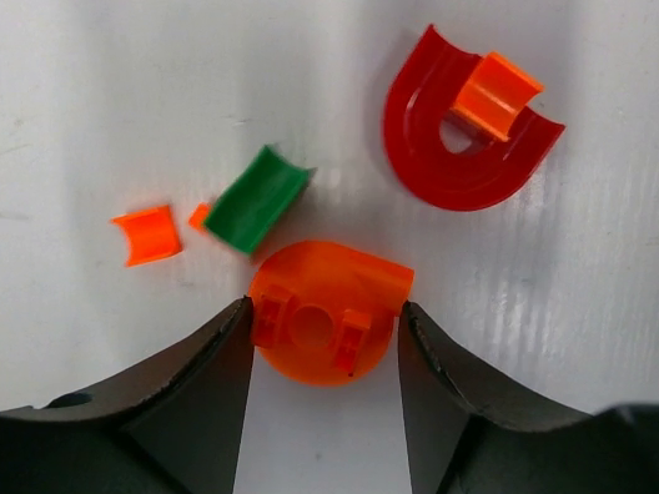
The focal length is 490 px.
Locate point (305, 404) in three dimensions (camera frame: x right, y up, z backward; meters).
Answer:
(-0.008, -0.054, -0.166)

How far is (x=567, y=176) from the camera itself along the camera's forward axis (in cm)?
14.5

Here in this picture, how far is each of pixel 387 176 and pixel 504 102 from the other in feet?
0.14

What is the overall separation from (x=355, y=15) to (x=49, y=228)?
119 millimetres

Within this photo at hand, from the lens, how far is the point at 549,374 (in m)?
0.16

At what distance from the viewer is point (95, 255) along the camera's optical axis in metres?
0.16

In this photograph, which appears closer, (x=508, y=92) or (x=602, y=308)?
(x=508, y=92)

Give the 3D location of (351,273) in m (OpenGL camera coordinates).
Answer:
(0.007, -0.008, -0.144)

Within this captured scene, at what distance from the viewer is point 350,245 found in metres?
0.15

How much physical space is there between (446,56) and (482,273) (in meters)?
0.07

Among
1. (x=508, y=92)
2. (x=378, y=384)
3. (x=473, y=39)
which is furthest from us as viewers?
(x=378, y=384)

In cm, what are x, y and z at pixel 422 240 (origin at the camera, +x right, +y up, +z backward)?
(2.9, 0.2, -15.3)

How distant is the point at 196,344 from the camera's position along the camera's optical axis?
0.11 m

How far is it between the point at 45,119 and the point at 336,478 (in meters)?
0.15

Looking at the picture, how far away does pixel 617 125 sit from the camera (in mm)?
141

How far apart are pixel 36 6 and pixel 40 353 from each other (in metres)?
0.11

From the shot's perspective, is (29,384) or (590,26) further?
(29,384)

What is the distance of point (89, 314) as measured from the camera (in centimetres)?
16.7

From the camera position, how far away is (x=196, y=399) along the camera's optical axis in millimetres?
88

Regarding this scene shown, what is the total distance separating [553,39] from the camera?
0.455 feet

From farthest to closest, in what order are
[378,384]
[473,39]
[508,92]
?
[378,384], [473,39], [508,92]
